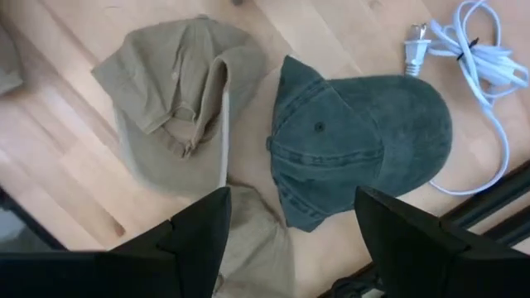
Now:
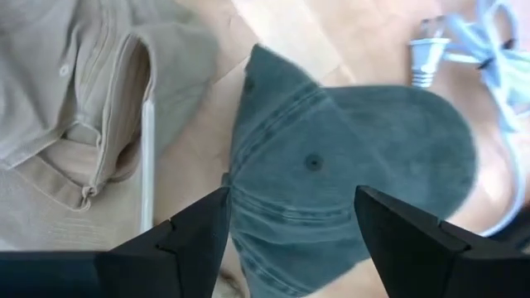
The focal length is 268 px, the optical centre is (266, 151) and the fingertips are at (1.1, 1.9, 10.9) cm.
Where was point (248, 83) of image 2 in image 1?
[282, 79]
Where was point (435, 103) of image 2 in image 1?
[420, 87]
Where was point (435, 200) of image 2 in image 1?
[417, 158]
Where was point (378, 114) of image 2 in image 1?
[375, 96]
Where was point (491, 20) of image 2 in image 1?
[462, 23]
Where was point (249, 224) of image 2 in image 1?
[282, 166]
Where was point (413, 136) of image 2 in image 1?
[400, 112]
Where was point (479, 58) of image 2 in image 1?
[455, 52]
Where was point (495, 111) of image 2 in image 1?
[471, 92]
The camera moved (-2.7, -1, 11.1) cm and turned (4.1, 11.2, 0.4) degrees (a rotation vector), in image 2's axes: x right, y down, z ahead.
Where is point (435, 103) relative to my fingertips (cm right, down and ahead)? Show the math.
In image 1: (420, 87)
Lens distortion: small
With the camera's turn undone = (420, 87) rotated by (-4.1, -11.2, -0.4) degrees = (355, 111)
Disparity in x = 355 - 435 = -80 px
Pixels from centre = 355 - 266 = 89 px
Depth = (focal length * move right - pixels from centre * move ahead) / disparity = (268 * (-2.7) - 89 * 11.1) / (-80) = (-723.6 - 987.9) / (-80) = -1711.5 / (-80) = 21.4 cm
Right of the camera = (x - centre x) * depth / focal length = (435 - 266) * 21.4 / 268 = 13.5 cm
Down from the camera = (y - centre y) * depth / focal length = (103 - 151) * 21.4 / 268 = -3.8 cm
Offset = (right, down, depth) - fingertips = (13.5, -3.8, 21.4) - (1.1, 1.9, 10.9) = (12.4, -5.7, 10.5) cm
Between the fingers? no
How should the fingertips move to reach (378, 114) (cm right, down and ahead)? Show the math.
In image 1: (375, 96)
Lens distortion: small
With the camera's turn undone = (375, 96) rotated by (-4.1, -11.2, -0.4) degrees = (317, 118)
Disparity in x = 317 - 378 = -61 px
Pixels from centre = 317 - 266 = 51 px
Depth = (focal length * move right - pixels from centre * move ahead) / disparity = (268 * (-2.7) - 51 * 11.1) / (-61) = (-723.6 - 566.1) / (-61) = -1289.7 / (-61) = 21.1 cm
Right of the camera = (x - centre x) * depth / focal length = (378 - 266) * 21.1 / 268 = 8.8 cm
Down from the camera = (y - centre y) * depth / focal length = (114 - 151) * 21.1 / 268 = -2.9 cm
Offset = (right, down, depth) - fingertips = (8.8, -2.9, 21.1) - (1.1, 1.9, 10.9) = (7.7, -4.8, 10.2) cm
Between the fingers? no
